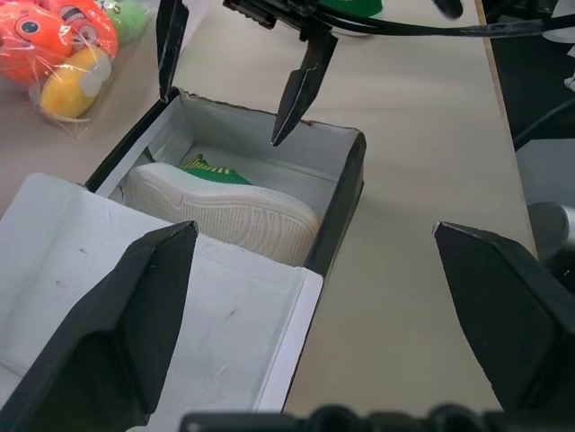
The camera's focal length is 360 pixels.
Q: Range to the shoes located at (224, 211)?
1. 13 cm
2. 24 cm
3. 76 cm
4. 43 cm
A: 2. 24 cm
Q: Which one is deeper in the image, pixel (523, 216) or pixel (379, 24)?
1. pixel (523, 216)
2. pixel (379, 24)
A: 1. pixel (523, 216)
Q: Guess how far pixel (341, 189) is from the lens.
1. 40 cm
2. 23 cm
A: 2. 23 cm
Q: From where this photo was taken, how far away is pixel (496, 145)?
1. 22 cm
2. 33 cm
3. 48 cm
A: 2. 33 cm
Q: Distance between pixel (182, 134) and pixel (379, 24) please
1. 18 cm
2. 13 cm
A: 1. 18 cm
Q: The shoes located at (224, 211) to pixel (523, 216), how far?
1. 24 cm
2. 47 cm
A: 1. 24 cm
